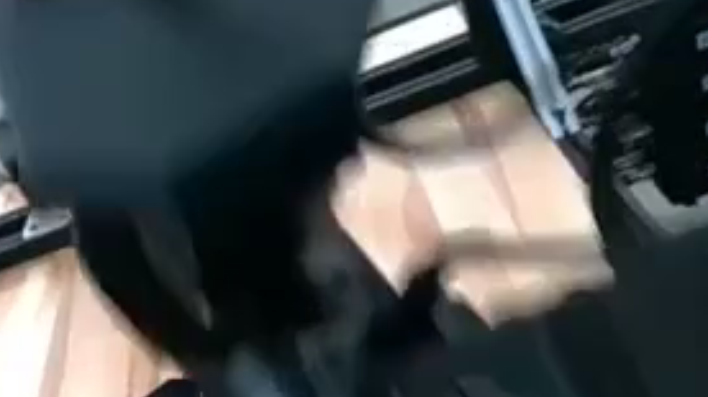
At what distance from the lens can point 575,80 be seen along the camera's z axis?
736 mm

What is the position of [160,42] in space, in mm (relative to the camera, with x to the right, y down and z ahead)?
(-32, -26, 136)

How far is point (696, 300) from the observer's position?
150mm

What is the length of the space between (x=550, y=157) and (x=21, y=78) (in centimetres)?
50.8

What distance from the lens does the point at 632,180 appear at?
0.783 metres

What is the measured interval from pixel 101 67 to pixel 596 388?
97 millimetres

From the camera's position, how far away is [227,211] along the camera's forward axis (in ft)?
0.489

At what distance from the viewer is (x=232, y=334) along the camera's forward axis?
183 mm

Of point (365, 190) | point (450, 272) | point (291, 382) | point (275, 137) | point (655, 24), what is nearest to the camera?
point (275, 137)

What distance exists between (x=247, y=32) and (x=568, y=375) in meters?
0.078

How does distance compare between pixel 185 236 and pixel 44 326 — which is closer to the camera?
pixel 185 236

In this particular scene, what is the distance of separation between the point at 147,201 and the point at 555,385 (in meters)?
0.076

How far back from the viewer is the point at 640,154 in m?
0.770

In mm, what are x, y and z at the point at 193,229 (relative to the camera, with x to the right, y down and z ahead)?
(-29, 6, 148)

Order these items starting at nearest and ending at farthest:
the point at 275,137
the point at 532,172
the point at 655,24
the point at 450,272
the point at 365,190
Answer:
1. the point at 275,137
2. the point at 450,272
3. the point at 532,172
4. the point at 365,190
5. the point at 655,24

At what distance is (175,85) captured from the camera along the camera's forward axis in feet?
0.438

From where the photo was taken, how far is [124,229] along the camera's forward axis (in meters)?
0.155

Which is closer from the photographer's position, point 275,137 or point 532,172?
point 275,137

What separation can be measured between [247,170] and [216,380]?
6.6 cm

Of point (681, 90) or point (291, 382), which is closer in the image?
point (291, 382)

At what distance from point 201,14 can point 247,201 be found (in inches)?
1.33

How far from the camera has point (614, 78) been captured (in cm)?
73.0

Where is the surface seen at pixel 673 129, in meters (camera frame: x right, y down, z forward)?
(0.268, -0.057, 0.752)
